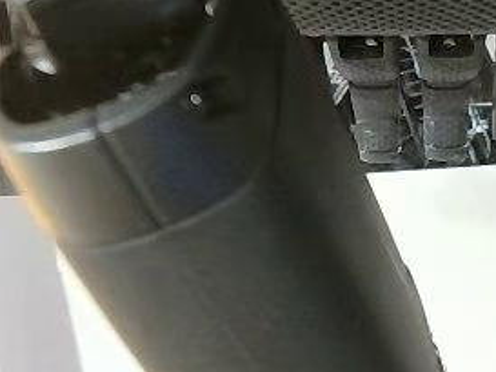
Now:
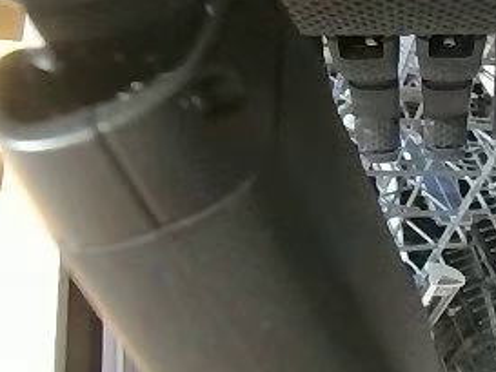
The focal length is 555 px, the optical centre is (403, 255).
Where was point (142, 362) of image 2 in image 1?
on the gripper
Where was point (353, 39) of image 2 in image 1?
on the gripper
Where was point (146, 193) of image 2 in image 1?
on the gripper
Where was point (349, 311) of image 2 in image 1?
on the gripper
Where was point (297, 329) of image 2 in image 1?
on the gripper
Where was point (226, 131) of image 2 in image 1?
on the gripper
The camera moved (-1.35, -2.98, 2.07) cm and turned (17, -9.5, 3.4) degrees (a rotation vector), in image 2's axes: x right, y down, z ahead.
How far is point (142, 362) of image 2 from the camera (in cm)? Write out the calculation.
Same point in image 1: it moves with the camera, so can't triangulate
Depth by eye ≈ 6.4 cm
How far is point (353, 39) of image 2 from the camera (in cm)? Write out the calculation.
Same point in image 1: it moves with the camera, so can't triangulate
Depth by eye ≈ 13.1 cm
